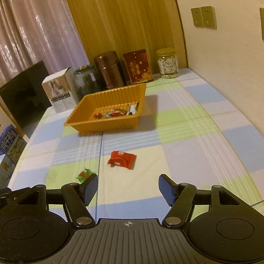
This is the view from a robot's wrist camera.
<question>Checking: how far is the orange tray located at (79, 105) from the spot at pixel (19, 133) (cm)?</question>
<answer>82.0 cm</answer>
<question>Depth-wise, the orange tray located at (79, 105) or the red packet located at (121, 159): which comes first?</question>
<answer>the red packet</answer>
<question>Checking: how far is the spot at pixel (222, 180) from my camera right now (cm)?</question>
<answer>27.3 cm</answer>
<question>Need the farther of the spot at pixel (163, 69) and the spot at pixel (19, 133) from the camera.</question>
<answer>the spot at pixel (19, 133)</answer>
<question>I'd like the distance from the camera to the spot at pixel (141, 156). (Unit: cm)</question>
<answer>38.6 cm</answer>
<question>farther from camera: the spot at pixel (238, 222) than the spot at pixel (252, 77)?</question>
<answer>no</answer>
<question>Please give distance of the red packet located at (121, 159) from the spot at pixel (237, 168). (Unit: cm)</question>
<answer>28.2 cm</answer>
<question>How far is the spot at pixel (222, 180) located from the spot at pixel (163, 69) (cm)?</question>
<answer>57.6 cm</answer>
